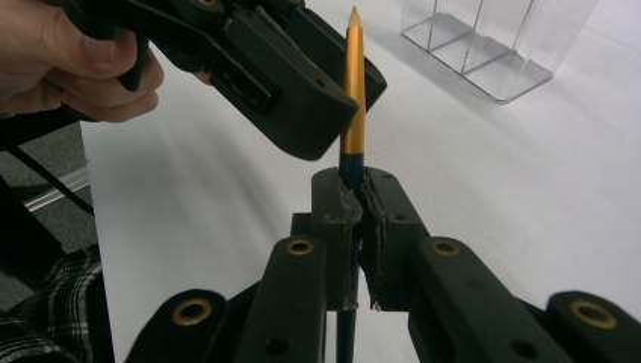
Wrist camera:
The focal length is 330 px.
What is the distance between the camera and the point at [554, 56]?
24.0 centimetres
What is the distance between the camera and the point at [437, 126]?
24.4 centimetres
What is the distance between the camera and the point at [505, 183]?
21.0 centimetres
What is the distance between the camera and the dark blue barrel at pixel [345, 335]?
10.0 centimetres
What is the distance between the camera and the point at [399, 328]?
16.9 centimetres
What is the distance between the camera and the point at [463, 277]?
6.1 centimetres
